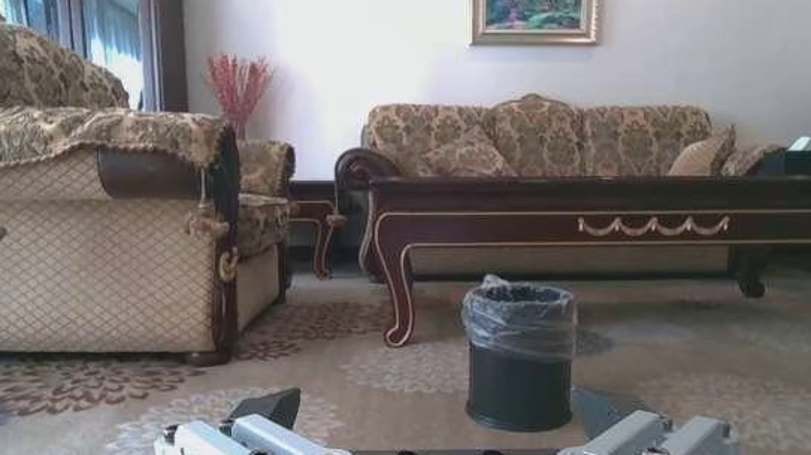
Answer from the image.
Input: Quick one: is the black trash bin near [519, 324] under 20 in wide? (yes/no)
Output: yes
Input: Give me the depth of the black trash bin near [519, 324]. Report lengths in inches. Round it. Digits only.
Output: 45
